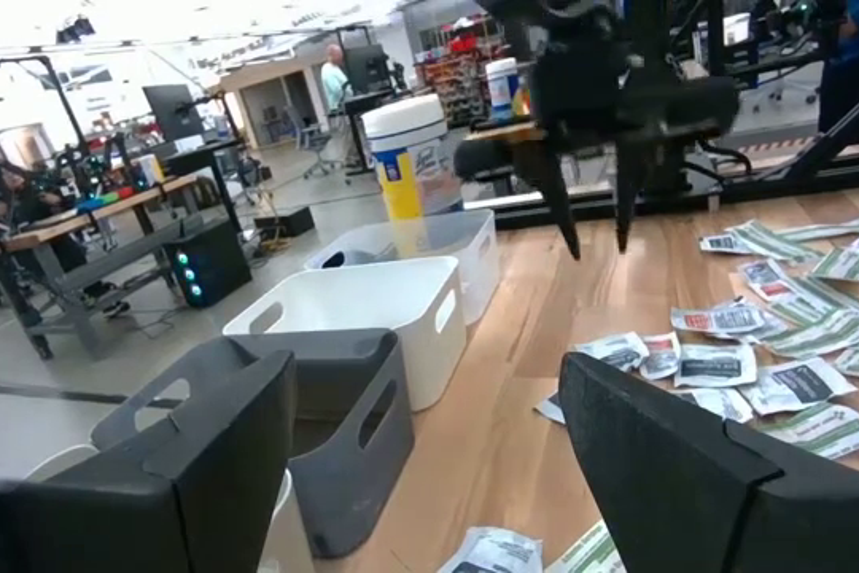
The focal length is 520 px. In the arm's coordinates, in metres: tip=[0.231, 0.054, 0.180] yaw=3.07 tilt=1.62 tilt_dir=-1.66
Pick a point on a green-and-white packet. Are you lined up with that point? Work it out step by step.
Green-and-white packet: pixel (826, 430)
Going straight down, the gripper lands: below the picture
Error right in the picture ≈ 0.206 m
Error up in the picture ≈ 0.157 m
Picture right, in the arm's axes = (cos(yaw), sin(yaw)) = (cos(3.07), sin(3.07)) = (-0.997, 0.072)
Picture up, in the arm's axes = (-sin(yaw), cos(yaw)) = (-0.072, -0.997)
Move = error right * picture right + error up * picture up = 0.206 * (-0.997, 0.072) + 0.157 * (-0.072, -0.997) = (-0.217, -0.142) m
New position = tip + move = (0.231, 0.054) + (-0.217, -0.142) = (0.014, -0.088) m
Distance to move = sqrt((-0.217)^2 + (-0.142)^2) = 0.259 m
Lined up (within 0.02 m)? 0.259 >= 0.02, so no
